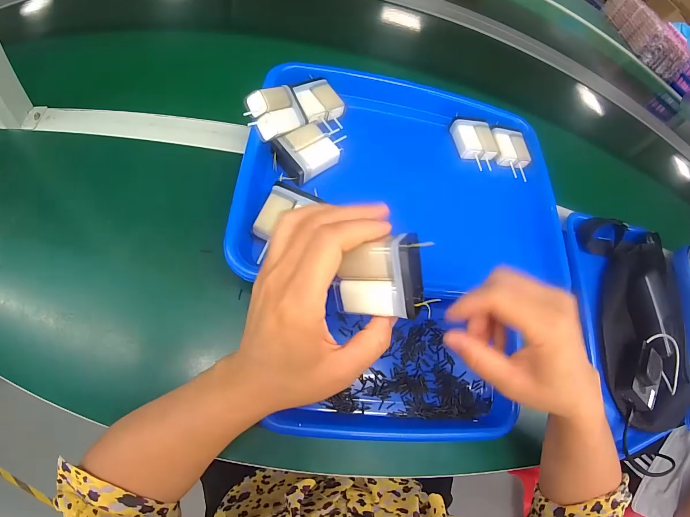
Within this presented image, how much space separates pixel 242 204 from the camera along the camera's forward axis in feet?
0.912

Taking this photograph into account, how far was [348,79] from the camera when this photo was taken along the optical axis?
35.9 cm

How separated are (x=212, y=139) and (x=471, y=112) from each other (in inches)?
11.83

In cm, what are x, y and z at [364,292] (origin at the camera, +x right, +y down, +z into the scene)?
(1.1, 2.0, 20.8)

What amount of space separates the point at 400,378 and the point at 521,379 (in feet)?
0.440

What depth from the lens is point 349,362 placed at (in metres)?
0.195

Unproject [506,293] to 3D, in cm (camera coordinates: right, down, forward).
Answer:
(9.2, 2.0, 18.9)

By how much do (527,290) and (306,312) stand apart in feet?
0.413

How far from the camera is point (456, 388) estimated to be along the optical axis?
1.020ft

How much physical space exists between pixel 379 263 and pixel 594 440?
226 mm

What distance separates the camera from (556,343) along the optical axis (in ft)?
0.563

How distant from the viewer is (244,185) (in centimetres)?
28.2

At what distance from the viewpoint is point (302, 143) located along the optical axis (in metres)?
0.308

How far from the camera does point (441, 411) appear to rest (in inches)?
11.82

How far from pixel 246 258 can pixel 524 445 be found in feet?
1.060

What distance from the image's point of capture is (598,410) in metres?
0.201

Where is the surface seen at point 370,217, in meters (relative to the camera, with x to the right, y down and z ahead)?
(0.015, -0.023, 0.204)

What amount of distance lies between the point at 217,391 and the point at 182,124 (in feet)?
0.970
